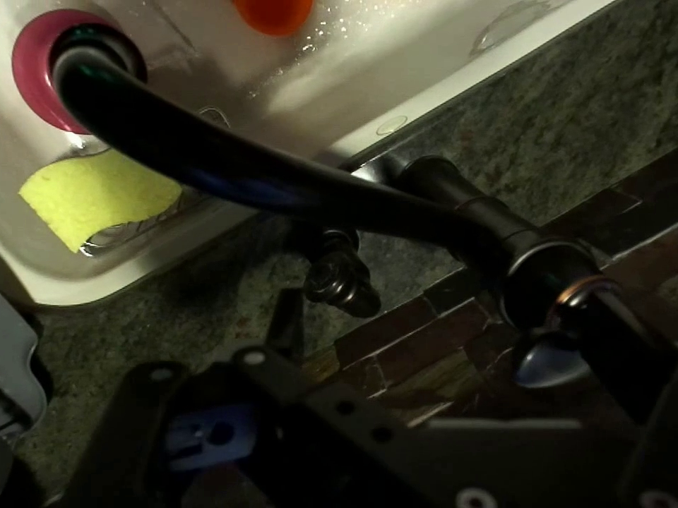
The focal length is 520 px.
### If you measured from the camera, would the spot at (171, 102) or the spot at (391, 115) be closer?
the spot at (171, 102)

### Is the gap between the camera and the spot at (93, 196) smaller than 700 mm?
yep

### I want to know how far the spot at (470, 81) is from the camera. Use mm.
453 mm

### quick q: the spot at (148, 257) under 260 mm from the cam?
nope

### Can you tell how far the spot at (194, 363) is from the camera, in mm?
481 mm

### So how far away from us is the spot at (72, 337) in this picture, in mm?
449 mm

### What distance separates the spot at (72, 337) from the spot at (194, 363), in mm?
105 mm

